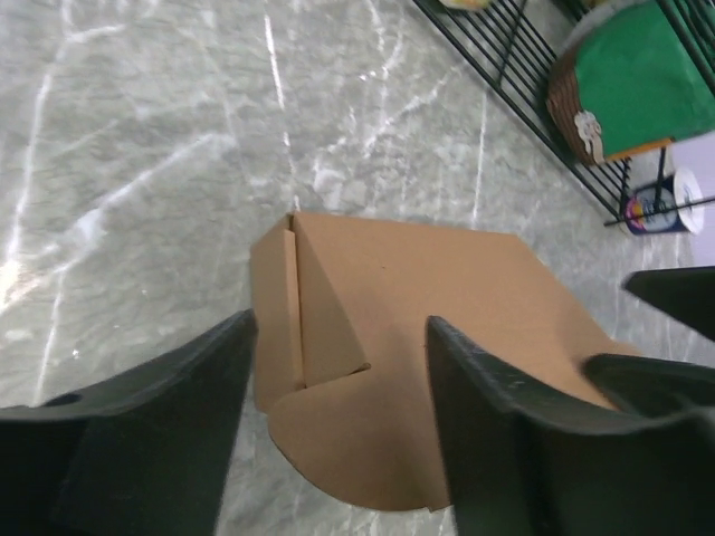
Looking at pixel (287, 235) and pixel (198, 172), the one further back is pixel (198, 172).
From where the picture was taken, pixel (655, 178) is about 540 millimeters away.
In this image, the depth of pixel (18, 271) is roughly 190 millimeters.
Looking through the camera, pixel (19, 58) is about 200 millimeters away.
